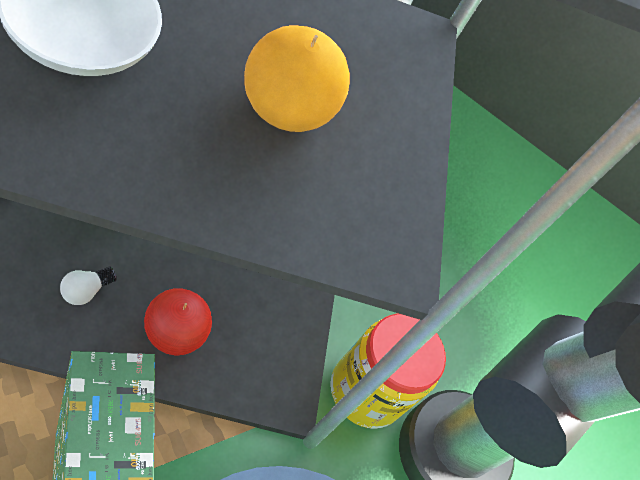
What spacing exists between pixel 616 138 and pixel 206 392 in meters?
0.525

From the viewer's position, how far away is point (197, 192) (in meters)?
0.592

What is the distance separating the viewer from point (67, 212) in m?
0.557

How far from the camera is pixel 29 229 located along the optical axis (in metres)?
0.855

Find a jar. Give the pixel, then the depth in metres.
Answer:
(399,384), 0.784 metres

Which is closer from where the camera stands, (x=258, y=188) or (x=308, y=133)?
(x=258, y=188)

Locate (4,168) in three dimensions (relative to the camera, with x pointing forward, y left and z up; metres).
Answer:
(0.553, 0.209, 0.047)

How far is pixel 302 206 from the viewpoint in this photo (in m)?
0.615

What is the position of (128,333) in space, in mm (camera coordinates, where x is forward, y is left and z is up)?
(833, 191, -93)

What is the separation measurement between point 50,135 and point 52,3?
0.120 meters

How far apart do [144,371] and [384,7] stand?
38.7 centimetres

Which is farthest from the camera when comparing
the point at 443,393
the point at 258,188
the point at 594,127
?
the point at 594,127

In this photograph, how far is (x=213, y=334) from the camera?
862mm

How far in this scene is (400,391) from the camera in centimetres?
79.3

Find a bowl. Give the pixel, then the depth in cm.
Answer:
(83, 32), 62.6 cm

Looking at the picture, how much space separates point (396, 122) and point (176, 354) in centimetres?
31.6

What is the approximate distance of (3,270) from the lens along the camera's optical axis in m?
0.824

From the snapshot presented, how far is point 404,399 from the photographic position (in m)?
0.800

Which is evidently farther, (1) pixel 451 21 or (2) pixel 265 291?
(2) pixel 265 291
